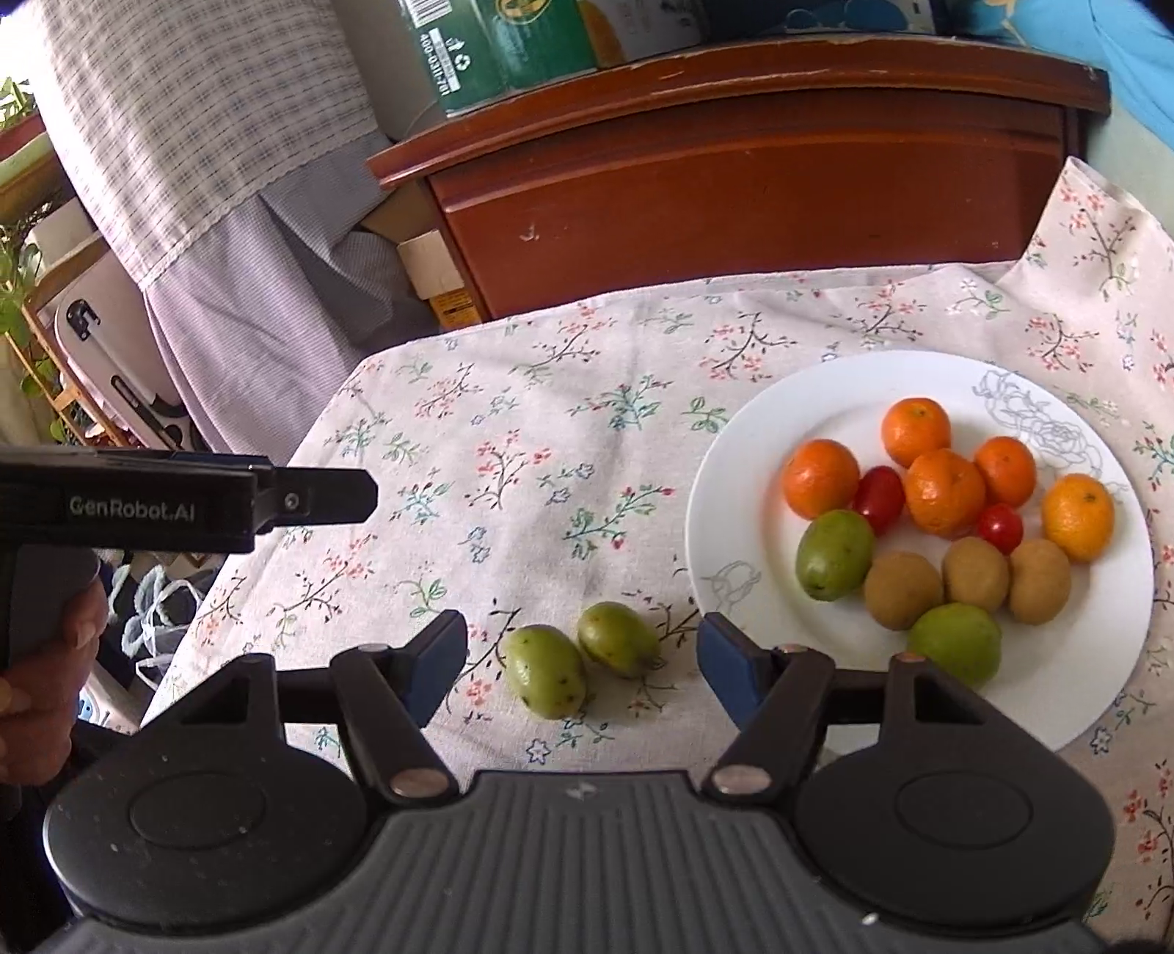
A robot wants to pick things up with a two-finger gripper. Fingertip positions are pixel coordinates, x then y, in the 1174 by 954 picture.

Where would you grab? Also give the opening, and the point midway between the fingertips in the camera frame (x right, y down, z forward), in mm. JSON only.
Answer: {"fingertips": [[569, 607], [601, 741]], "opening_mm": 59, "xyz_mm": [2, 65, 194]}

